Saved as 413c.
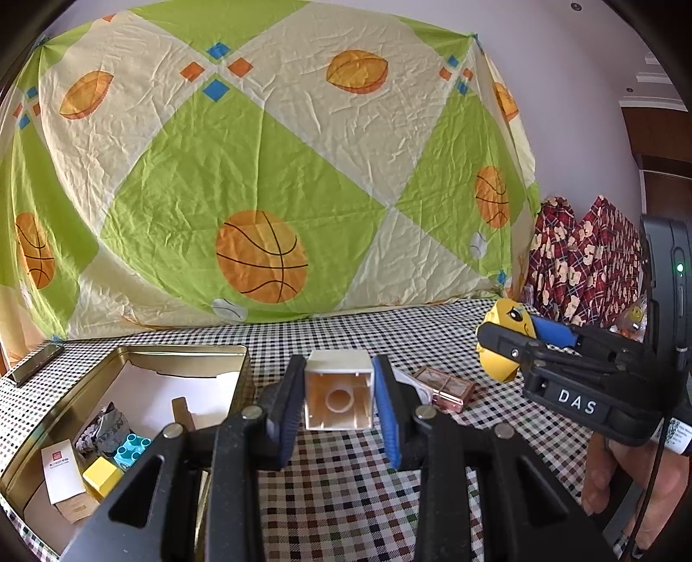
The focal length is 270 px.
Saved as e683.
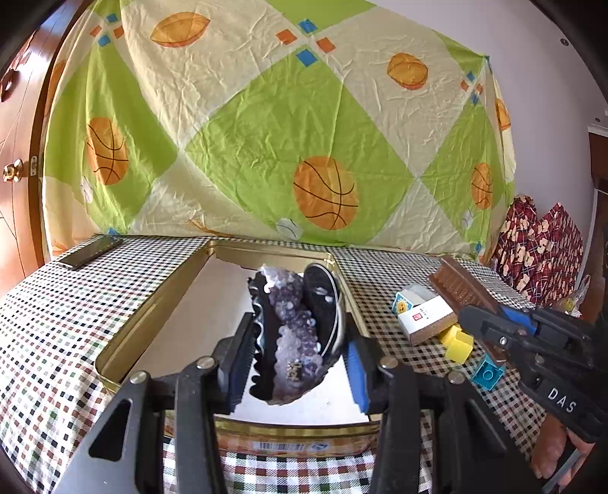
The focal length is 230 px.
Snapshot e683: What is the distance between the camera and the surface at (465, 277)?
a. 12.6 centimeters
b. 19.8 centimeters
a

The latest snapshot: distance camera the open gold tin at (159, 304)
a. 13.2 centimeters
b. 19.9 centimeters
b

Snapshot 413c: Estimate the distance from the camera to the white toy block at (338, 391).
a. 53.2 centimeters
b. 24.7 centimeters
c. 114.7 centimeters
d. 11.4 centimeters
d

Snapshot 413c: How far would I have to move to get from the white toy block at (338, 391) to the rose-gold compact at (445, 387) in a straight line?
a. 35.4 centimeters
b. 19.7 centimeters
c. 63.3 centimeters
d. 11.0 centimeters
b

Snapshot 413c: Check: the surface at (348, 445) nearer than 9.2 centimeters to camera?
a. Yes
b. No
b

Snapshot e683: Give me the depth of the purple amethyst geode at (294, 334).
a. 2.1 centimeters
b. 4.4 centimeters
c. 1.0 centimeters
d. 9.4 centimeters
d

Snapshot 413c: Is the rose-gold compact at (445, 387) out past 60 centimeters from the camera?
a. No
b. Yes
a

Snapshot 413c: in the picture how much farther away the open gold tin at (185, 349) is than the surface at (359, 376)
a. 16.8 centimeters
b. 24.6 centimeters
a

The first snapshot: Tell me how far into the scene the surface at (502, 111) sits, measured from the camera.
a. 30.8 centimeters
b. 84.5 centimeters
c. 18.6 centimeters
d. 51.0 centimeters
d

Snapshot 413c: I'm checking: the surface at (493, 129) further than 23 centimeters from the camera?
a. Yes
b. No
a

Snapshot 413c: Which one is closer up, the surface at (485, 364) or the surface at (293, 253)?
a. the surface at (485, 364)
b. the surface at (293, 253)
a

